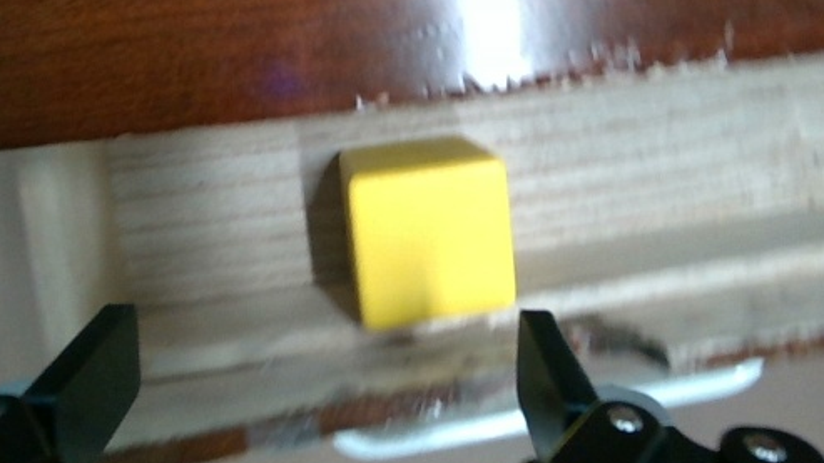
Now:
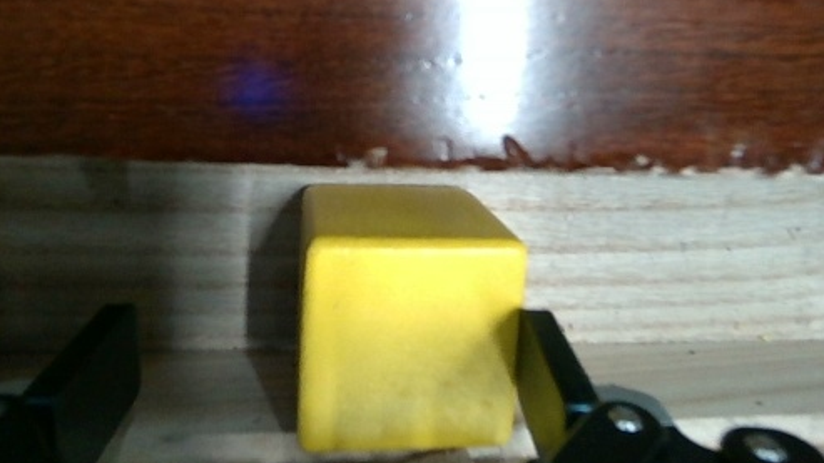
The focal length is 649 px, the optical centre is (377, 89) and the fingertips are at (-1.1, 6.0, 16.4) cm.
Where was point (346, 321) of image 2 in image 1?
[383, 231]
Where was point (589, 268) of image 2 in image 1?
[568, 183]
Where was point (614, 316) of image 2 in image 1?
[594, 217]
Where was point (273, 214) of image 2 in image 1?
[318, 176]
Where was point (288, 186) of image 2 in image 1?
[327, 153]
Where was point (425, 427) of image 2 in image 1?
[452, 300]
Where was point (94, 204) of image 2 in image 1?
[185, 188]
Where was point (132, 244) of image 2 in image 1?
[217, 215]
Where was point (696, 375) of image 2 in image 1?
[660, 252]
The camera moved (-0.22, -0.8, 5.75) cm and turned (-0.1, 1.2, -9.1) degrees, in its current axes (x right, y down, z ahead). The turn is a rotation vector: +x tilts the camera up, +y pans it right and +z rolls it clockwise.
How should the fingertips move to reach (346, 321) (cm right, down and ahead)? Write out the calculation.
Match in image 1: (383, 231)
Lens distortion: small
Corrected for the turn = (383, 231) rotated by (0.1, -1.2, 9.1) degrees = (347, 228)
Parallax in y = 228 - 321 = -93 px
Pixels from centre = 228 - 89 = 139 px
Depth = (focal length * move down - pixels from centre * move ahead) / parallax = (649 * (-0.8) - 139 * 5.75) / (-93) = (-519.2 - 799.25) / (-93) = -1318.45 / (-93) = 14.2 cm
Right of the camera = (x - centre x) * depth / focal length = (346 - 377) * 14.2 / 649 = -0.7 cm
Down from the camera = (y - centre y) * depth / focal length = (321 - 89) * 14.2 / 649 = 5.1 cm
From the fingertips = (right, down, depth) - fingertips = (-0.7, 5.1, 14.2) - (-1.1, 6.0, 16.4) = (0.4, -0.9, -2.2) cm
If I closed now, would that point be between the fingertips? maybe
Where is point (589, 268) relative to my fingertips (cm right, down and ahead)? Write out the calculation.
Match in image 1: (568, 183)
Lens distortion: small
Corrected for the turn = (568, 183) rotated by (0.1, -1.2, 9.1) degrees = (536, 209)
Parallax in y = 209 - 268 = -59 px
Pixels from centre = 209 - 89 = 120 px
Depth = (focal length * move down - pixels from centre * move ahead) / parallax = (649 * (-0.8) - 120 * 5.75) / (-59) = (-519.2 - 690) / (-59) = -1209.2 / (-59) = 20.5 cm
Right of the camera = (x - centre x) * depth / focal length = (589 - 377) * 20.5 / 649 = 6.7 cm
Down from the camera = (y - centre y) * depth / focal length = (268 - 89) * 20.5 / 649 = 5.7 cm
From the fingertips = (right, down, depth) - fingertips = (6.7, 5.7, 20.5) - (-1.1, 6.0, 16.4) = (7.8, -0.3, 4.1) cm
If I closed now, would that point be between the fingertips? no
